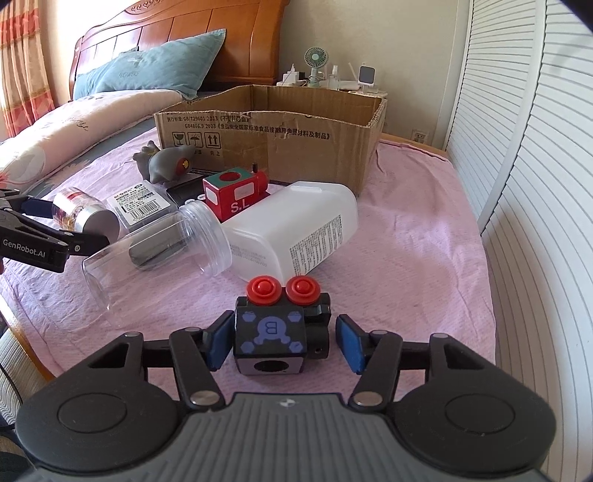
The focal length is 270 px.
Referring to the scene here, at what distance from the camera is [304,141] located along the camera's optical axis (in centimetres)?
24.6

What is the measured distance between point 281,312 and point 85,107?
1.048 metres

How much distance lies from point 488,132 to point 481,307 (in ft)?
2.539

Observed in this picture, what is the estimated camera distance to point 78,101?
0.815 metres

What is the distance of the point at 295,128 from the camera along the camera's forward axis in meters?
0.241

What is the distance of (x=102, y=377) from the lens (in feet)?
0.182

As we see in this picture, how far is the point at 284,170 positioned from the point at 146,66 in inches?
46.62

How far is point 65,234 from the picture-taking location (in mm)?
149

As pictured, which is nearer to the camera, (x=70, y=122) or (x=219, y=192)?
(x=219, y=192)

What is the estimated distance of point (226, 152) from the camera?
283 millimetres

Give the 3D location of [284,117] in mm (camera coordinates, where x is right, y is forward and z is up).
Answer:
(-3, 237, 128)

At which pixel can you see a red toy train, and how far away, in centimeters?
(235, 194), 20.2 centimeters

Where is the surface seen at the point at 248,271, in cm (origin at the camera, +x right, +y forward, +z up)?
(-2.5, 17.4, -1.1)

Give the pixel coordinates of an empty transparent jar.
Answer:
[155, 248]

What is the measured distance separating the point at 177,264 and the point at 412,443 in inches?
7.64

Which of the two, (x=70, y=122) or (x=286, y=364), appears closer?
(x=286, y=364)

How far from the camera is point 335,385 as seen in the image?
0.137m

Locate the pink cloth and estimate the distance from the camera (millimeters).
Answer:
(407, 259), 212 millimeters

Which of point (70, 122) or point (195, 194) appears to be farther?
point (70, 122)

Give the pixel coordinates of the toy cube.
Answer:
[272, 335]

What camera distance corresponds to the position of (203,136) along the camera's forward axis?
0.279m

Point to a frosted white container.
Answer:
(296, 229)
